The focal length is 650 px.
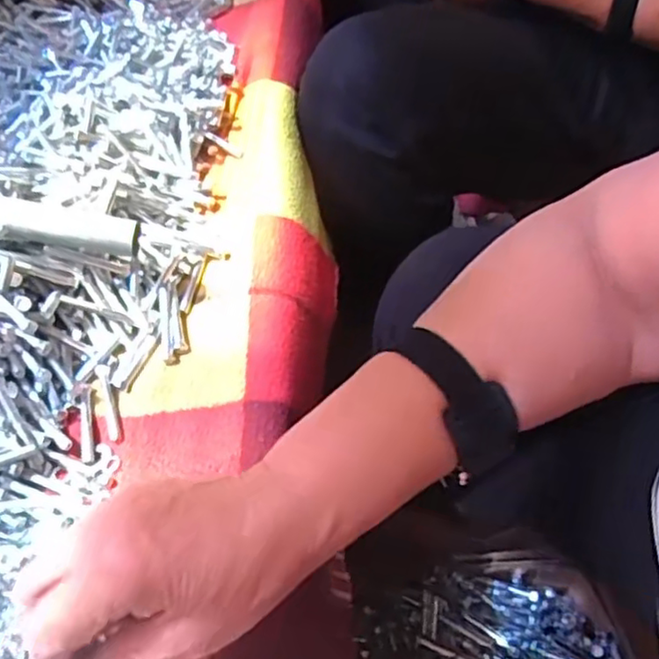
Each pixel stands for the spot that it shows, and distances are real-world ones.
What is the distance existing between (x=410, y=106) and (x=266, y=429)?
327 mm

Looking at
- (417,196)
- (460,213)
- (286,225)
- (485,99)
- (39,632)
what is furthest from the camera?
(460,213)

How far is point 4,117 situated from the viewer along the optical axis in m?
0.600

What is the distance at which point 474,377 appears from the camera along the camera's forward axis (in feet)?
1.030

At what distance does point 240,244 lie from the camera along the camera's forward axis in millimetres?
512

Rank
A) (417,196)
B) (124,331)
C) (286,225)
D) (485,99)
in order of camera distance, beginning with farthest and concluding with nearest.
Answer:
1. (417,196)
2. (485,99)
3. (286,225)
4. (124,331)

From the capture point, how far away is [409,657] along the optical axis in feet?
1.782

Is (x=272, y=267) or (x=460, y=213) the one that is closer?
(x=272, y=267)

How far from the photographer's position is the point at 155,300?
464 mm

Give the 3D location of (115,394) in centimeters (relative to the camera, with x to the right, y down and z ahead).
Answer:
(-14.2, 4.5, 43.0)

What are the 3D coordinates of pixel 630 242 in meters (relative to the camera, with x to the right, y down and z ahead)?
(0.147, -0.042, 0.320)

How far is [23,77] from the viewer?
0.620 meters

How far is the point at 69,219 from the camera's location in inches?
17.22

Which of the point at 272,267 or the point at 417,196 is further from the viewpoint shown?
the point at 417,196

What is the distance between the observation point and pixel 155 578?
249mm

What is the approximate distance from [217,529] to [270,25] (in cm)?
61.6

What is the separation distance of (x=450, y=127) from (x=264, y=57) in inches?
8.57

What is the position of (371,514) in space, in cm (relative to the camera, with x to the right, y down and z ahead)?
(1.9, 8.6, 29.2)

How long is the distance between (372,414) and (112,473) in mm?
185

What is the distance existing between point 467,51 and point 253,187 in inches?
8.86

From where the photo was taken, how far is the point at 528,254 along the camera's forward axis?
13.90 inches

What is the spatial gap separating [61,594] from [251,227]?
335mm
